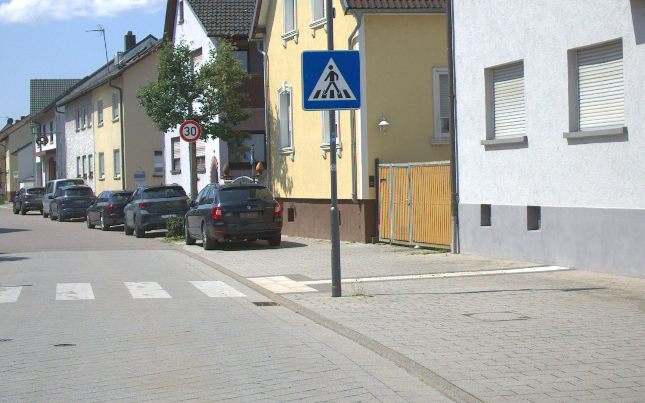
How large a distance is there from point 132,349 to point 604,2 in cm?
982

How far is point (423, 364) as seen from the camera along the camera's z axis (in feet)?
33.8

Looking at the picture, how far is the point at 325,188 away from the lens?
31665 millimetres

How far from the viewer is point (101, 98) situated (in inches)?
2746

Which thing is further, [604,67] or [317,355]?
[604,67]

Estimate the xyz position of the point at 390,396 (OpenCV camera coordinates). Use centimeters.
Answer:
(48, 136, 898)

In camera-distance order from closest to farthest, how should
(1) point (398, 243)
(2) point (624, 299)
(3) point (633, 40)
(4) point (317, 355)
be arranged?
(4) point (317, 355)
(2) point (624, 299)
(3) point (633, 40)
(1) point (398, 243)

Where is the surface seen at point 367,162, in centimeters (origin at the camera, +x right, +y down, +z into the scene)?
(102, -87, 2871)

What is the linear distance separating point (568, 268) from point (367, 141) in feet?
32.5

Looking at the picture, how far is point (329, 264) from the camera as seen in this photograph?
22545 millimetres

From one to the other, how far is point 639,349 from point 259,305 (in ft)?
20.4

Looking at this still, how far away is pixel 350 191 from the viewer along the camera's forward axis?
29944 mm

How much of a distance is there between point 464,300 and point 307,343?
3.92 meters

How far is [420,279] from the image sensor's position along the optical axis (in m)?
18.8

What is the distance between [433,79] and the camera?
28.7 m

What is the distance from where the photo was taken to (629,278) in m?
17.6

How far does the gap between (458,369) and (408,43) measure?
1919 centimetres

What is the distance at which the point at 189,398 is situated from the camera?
29.1 feet

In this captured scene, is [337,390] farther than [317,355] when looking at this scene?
No

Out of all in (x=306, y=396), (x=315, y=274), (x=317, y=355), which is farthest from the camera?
(x=315, y=274)

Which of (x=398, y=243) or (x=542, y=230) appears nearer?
(x=542, y=230)

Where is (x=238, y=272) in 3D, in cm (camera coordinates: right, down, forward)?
(-142, 118, 2157)

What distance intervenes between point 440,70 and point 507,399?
67.5 ft
